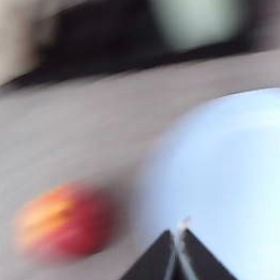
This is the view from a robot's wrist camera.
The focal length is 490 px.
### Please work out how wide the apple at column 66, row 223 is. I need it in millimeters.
That'd be about 70 millimeters.

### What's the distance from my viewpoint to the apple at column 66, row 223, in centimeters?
Somewhere near 45.0 centimeters.

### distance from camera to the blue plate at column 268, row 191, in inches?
17.0 inches from the camera.

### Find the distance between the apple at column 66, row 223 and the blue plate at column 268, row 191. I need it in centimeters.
It's about 18.7 centimeters.

